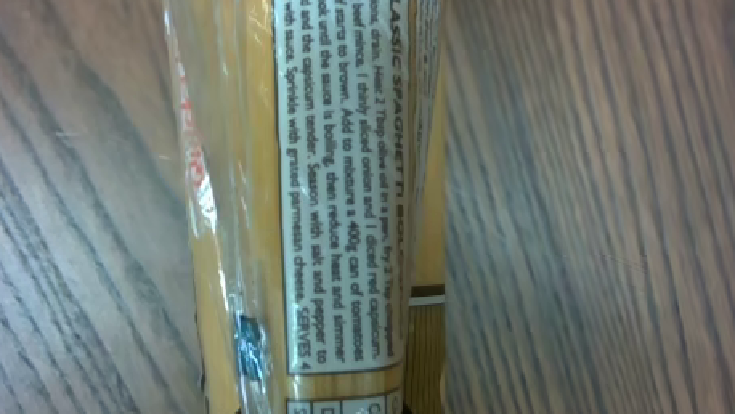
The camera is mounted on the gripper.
**Question:** Tell me the distance from the camera to the surface at [15, 312]. [centimeters] A rough figure will do. Reply in plain English.
**Answer:** It's about 14 centimetres away.

**Question:** At what distance from the camera does the surface at [64, 44] appear, in centimeters? A rough figure will do. Reply in plain English.
**Answer:** Its depth is about 14 centimetres.

**Question:** Which is nearer in depth, the surface at [531, 395] or the surface at [385, 397]? Reply in plain English.
**Answer:** I'd say the surface at [385, 397].

**Question:** Please give distance of the surface at [385, 397] from the surface at [681, 135]. [centimeters] A rough figure will do. Reply in plain English.
**Answer:** ~13 centimetres

**Question:** Tell me the distance between the surface at [15, 312] and the surface at [531, 395]. [centimeters] A rough figure will do. Reply in plain English.
**Answer:** I'd say 15 centimetres.

**Question:** Please report the distance between the lens and the surface at [681, 135]. [centimeters] A rough figure will do. Reply in plain English.
**Answer:** The camera is 15 centimetres from the surface at [681, 135].

**Question:** What's the camera depth reading for the surface at [706, 180], in centimeters? A rough figure will do. Reply in plain English.
**Answer:** I'd estimate 15 centimetres.

**Question:** Would you say the surface at [634, 55] sits under 20 centimetres away from the camera?
**Answer:** yes

